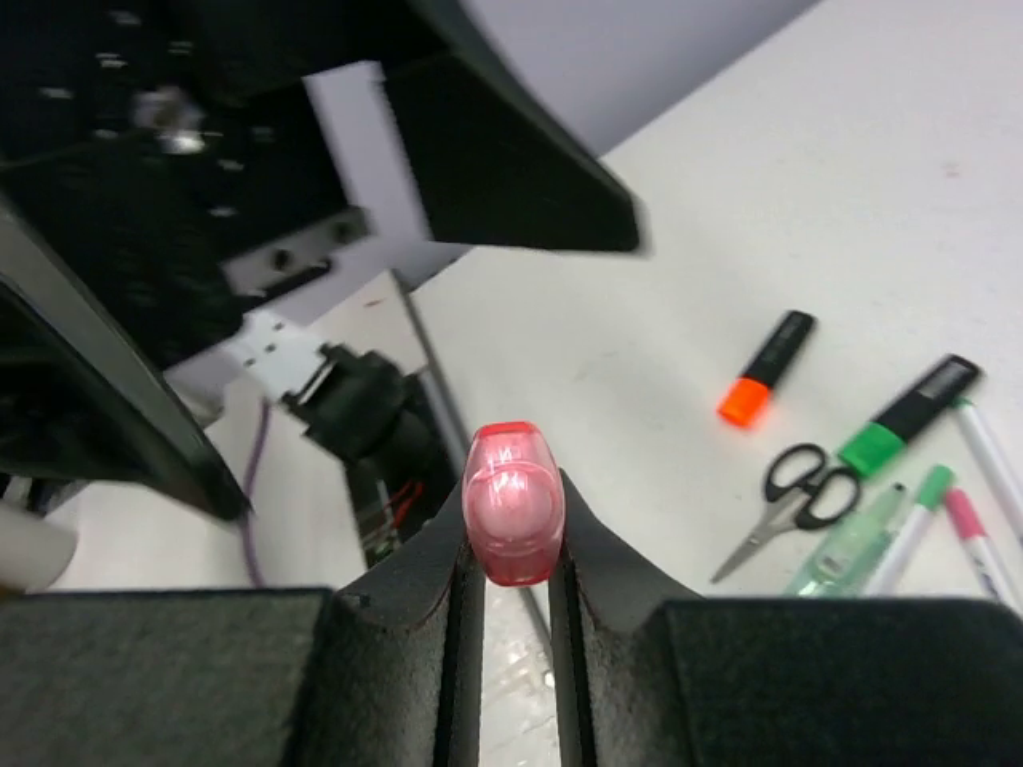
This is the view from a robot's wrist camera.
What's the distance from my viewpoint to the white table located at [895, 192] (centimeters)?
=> approximately 51.4 cm
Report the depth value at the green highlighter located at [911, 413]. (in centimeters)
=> approximately 40.1 cm
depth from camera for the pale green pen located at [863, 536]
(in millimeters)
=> approximately 379 mm
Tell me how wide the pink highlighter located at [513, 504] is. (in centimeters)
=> approximately 1.8 cm
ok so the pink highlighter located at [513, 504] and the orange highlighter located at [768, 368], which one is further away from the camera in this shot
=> the orange highlighter
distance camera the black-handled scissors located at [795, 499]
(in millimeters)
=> approximately 417 mm
